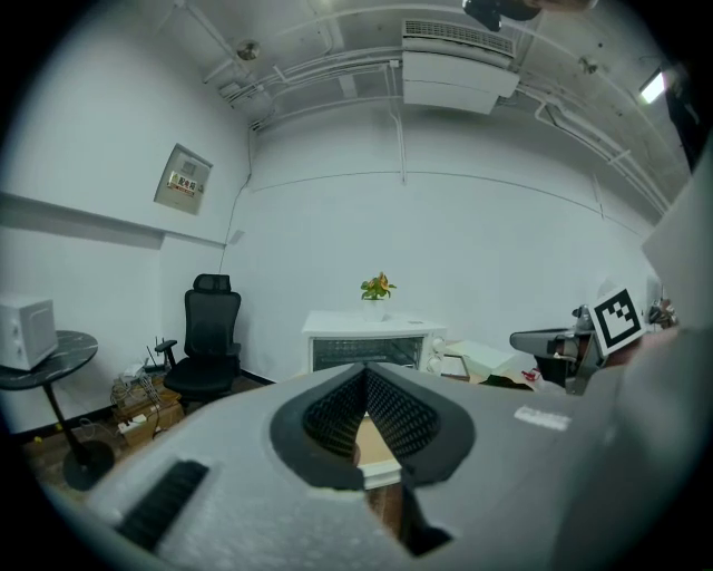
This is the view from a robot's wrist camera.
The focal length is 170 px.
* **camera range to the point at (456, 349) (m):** 0.8
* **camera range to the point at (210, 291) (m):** 1.2
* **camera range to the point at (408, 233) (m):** 1.2
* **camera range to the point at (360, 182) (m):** 1.3
